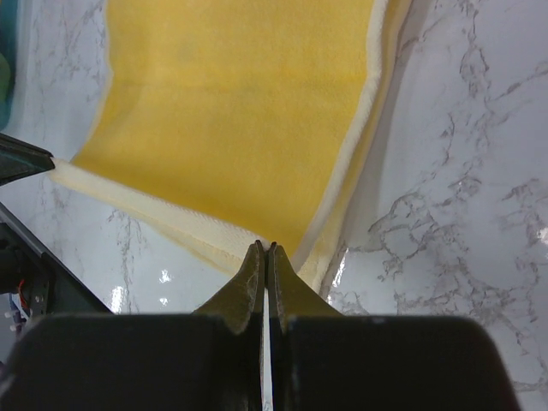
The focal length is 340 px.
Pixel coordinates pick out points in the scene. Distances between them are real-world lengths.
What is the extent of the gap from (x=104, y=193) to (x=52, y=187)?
0.797 feet

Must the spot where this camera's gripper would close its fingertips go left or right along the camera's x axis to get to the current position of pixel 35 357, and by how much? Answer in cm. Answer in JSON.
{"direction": "left", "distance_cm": 2.1}

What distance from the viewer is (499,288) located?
15.1 centimetres

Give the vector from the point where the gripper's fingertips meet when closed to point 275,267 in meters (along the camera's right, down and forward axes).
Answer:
(0.003, 0.000, -0.035)

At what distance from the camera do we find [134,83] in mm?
280

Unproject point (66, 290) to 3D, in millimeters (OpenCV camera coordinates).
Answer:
(-253, 104, 408)

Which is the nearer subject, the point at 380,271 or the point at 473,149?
the point at 473,149

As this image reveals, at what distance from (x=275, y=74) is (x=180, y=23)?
98mm

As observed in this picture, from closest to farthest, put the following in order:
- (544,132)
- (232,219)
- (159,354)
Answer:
(159,354)
(544,132)
(232,219)

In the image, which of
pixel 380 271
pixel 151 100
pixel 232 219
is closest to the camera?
pixel 380 271

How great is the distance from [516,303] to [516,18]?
0.124 metres

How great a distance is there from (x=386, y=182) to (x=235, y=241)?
0.085m

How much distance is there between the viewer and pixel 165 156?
0.826 ft

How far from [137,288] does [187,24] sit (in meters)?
0.237

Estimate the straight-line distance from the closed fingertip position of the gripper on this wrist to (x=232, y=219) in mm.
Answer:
72

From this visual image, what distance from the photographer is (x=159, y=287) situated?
301mm

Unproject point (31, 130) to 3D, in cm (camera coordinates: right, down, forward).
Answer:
(-33.0, -10.4, 45.2)

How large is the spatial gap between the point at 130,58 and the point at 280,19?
148mm

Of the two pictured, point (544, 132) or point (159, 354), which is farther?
point (544, 132)

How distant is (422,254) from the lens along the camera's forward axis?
0.169m

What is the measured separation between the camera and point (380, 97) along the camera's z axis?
6.83 inches

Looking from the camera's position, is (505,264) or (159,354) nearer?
(159,354)

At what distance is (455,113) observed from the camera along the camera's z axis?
0.157 m

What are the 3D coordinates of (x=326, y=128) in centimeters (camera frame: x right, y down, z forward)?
(3.0, -4.3, 18.4)

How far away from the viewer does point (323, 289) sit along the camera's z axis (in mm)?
204

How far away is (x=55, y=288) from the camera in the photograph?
424mm

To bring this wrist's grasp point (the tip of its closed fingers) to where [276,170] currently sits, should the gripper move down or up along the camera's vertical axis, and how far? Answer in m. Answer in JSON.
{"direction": "up", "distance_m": 0.042}
